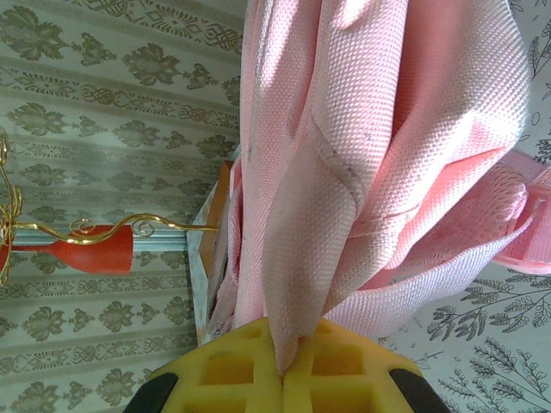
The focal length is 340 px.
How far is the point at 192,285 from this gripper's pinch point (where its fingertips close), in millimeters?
729

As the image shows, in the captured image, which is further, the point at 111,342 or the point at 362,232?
the point at 111,342

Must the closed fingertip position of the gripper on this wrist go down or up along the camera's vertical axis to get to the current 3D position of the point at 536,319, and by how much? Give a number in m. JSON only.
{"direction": "down", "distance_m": 0.029}

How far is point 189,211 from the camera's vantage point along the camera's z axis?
2.653ft

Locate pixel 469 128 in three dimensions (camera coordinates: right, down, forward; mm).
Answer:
(43, -18, 75)

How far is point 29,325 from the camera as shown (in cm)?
66.2

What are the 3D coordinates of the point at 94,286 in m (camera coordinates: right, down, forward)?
(-0.414, 0.182, 0.750)

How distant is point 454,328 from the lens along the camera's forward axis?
0.232 metres

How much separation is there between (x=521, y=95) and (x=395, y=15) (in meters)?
0.033

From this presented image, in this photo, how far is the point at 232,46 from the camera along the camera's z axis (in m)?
0.445

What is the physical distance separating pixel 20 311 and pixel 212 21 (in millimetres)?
671

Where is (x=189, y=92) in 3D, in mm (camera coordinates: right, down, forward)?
(-131, -169, 498)

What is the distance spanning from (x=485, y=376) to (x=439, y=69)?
8.53 inches

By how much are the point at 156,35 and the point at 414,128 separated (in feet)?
1.400

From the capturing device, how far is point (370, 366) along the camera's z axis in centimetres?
6.4

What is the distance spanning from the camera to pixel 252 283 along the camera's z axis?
4.28 inches

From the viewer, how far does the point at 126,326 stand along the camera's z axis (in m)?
0.742

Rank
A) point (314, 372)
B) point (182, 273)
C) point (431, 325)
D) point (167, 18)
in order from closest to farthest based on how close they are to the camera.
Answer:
1. point (314, 372)
2. point (431, 325)
3. point (167, 18)
4. point (182, 273)

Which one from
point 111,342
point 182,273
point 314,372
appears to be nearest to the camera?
point 314,372

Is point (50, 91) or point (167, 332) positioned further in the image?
point (167, 332)

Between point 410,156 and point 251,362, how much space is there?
5.7 centimetres

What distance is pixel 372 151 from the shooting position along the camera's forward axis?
2.87 inches

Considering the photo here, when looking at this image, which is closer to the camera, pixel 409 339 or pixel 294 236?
pixel 294 236

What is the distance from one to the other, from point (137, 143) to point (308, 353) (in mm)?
573

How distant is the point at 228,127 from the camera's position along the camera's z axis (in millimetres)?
579

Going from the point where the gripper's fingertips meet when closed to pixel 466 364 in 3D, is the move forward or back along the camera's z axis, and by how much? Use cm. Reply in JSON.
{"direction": "forward", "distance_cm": 13.0}

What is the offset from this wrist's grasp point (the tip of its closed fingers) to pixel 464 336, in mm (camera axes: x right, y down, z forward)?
(125, 53, 132)
